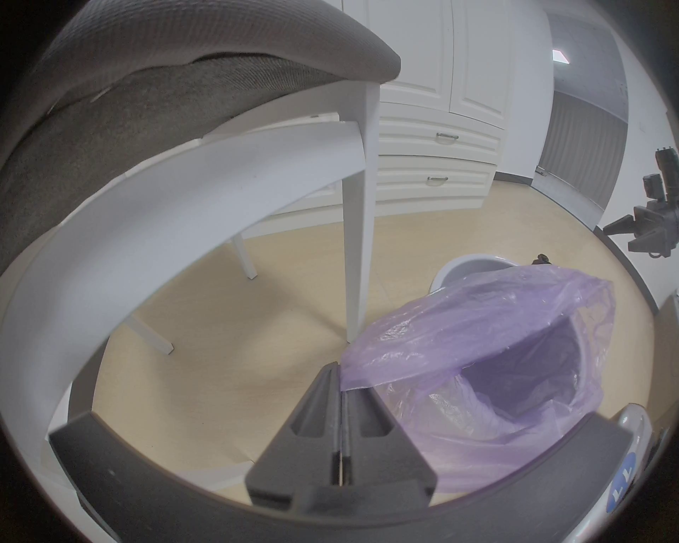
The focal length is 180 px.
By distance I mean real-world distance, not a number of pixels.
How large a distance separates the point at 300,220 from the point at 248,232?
0.216m

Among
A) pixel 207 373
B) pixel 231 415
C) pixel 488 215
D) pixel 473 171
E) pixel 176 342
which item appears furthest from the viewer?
pixel 488 215

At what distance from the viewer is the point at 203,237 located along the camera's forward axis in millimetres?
57

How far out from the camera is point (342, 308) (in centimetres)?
45.3

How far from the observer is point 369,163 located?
13.5 cm

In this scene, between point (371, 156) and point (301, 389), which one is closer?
point (371, 156)

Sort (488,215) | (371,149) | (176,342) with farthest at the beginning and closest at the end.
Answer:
(488,215), (176,342), (371,149)

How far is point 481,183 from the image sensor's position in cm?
72.2

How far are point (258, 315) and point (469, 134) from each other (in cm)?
100.9

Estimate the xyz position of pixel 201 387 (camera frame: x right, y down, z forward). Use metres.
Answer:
(-0.306, 0.254, 0.304)

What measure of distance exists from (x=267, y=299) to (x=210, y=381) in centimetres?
25.0

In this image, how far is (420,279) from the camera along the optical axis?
50.9 cm

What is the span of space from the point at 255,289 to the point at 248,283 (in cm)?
4.2

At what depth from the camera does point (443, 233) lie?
673mm

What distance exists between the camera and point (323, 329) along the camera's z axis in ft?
1.338

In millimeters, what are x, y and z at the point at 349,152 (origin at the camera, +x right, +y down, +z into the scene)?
(7, -83, 113)

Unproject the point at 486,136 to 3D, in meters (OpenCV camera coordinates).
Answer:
(0.648, -0.599, 0.543)

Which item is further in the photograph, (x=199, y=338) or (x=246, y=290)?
(x=246, y=290)

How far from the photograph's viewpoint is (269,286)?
0.512 metres

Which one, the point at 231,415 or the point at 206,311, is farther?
the point at 206,311

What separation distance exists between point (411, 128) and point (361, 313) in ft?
2.112

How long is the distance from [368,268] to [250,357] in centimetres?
32.9

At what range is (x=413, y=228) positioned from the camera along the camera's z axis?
0.699 metres
